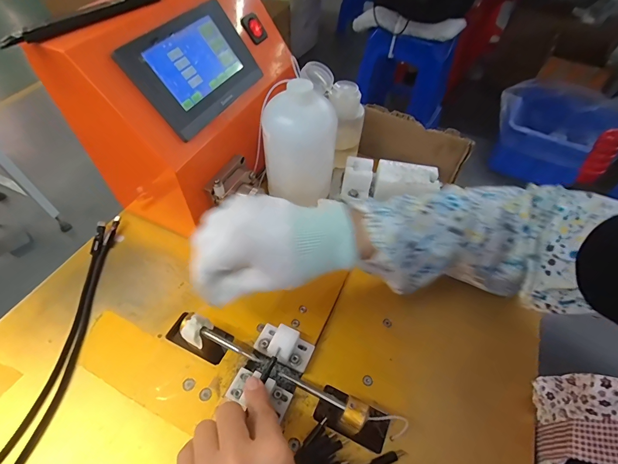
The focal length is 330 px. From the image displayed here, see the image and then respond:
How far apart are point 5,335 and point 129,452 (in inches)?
6.68

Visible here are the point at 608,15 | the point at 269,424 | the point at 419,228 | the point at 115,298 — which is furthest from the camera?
the point at 608,15

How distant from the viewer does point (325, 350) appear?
30.9cm

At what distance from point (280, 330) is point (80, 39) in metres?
0.278

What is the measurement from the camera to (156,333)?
313 millimetres

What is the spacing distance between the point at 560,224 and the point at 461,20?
1.094 meters

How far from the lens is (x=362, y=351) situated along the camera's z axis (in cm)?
31.1

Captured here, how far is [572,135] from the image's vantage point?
4.795 feet

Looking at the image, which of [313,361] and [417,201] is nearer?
[417,201]

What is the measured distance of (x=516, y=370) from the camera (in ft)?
0.994

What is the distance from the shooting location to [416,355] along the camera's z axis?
310mm

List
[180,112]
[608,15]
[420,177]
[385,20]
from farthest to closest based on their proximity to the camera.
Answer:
[608,15]
[385,20]
[420,177]
[180,112]

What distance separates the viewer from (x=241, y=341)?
12.24 inches

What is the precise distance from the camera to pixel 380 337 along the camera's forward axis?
0.319 meters

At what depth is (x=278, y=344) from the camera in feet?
0.930

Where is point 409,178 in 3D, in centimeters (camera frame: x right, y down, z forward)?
(11.5, -6.1, 37.6)

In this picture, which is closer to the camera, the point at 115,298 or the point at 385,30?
the point at 115,298

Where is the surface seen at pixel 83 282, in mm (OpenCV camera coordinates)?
(-236, 53, 343)

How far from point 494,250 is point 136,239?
0.373m

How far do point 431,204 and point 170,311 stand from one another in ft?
0.874

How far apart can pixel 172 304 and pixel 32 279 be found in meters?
1.333

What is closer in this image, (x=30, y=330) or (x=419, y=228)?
(x=419, y=228)

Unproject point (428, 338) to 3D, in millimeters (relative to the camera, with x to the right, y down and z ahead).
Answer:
(116, 103, 320)
